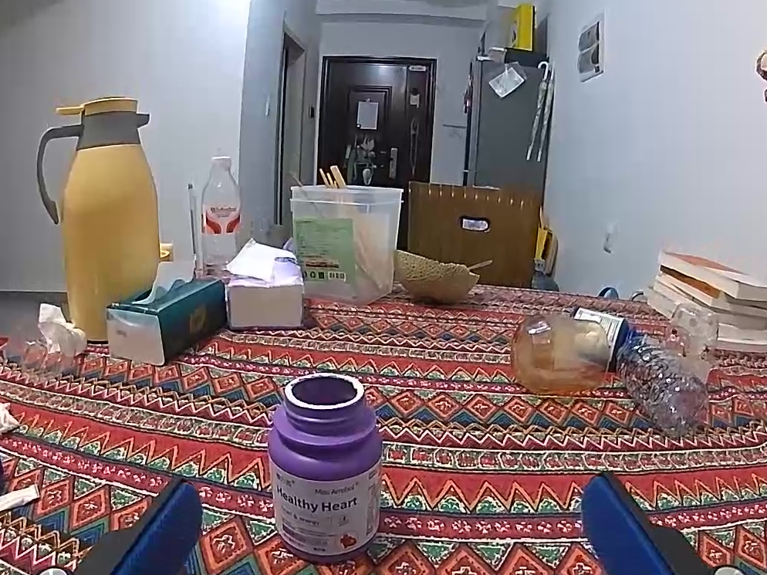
Q1. If the photo were rotated 180 degrees, would the yellow jug be to the left or right of the purple bottle at pixel <322, 439>?
A1. Right

Q2. Viewed upside down, would the purple bottle at pixel <322, 439> look higher in the photo than the yellow jug?
A2. Yes

Q3. Which way would you flick the yellow jug, left or right from the camera's view, to shrink its gap to the purple bottle at pixel <322, 439>?
A3. Right

Q4. Reading the image from its top edge downward, does the yellow jug come after the purple bottle at pixel <322, 439>?
A4. No

